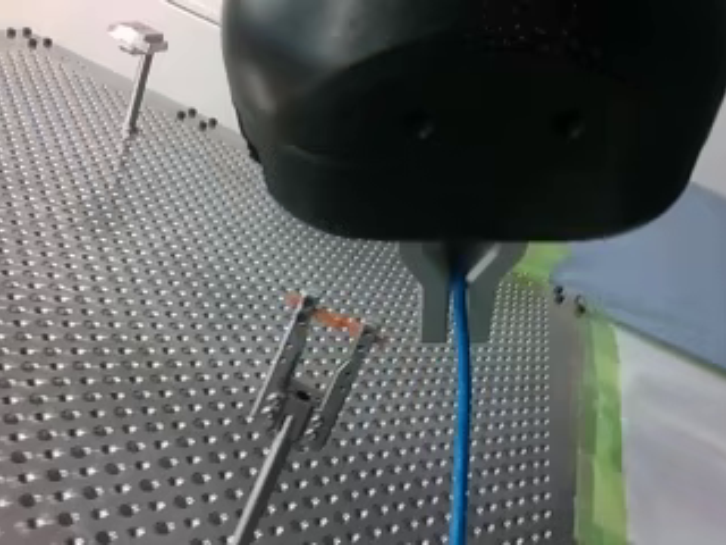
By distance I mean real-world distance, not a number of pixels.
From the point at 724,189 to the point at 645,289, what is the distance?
1.913 ft

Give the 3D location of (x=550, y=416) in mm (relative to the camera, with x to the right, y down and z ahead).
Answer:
(162, 125, 585)

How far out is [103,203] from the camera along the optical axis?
24.28 inches

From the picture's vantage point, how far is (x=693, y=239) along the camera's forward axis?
1113 millimetres

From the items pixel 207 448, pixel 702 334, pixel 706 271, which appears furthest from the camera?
pixel 706 271

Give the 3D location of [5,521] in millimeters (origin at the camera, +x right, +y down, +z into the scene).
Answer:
(-162, 113, 320)

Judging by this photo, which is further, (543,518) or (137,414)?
(543,518)

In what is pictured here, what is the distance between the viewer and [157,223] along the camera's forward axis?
2.046 ft

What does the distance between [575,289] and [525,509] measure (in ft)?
1.63

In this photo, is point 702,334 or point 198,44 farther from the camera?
point 198,44

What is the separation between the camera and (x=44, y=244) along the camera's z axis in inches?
20.85

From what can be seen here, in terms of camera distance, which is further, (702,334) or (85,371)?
(702,334)

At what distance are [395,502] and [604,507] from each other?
0.585ft

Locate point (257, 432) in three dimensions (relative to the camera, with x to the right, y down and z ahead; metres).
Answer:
(-0.066, 0.100, 0.432)

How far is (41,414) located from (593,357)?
0.55 meters

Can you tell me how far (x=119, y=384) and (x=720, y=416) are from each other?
63.4 cm

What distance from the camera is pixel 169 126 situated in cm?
85.0

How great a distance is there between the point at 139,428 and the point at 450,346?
1.005 ft

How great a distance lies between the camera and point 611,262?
3.251 ft

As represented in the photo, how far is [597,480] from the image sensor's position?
0.53 metres

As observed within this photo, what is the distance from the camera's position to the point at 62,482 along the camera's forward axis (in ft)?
1.15

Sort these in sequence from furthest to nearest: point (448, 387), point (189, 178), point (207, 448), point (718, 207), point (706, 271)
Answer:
point (718, 207) → point (706, 271) → point (189, 178) → point (448, 387) → point (207, 448)

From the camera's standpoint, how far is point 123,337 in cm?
46.8
